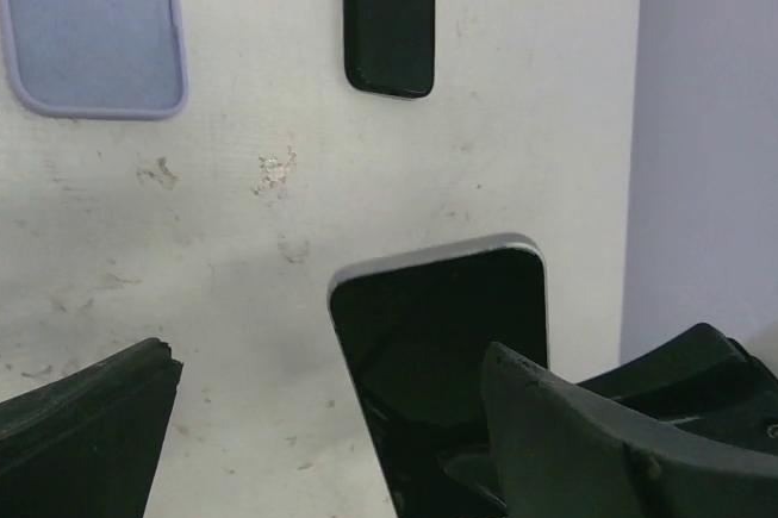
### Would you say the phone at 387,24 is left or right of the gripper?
right

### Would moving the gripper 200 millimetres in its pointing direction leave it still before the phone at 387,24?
yes

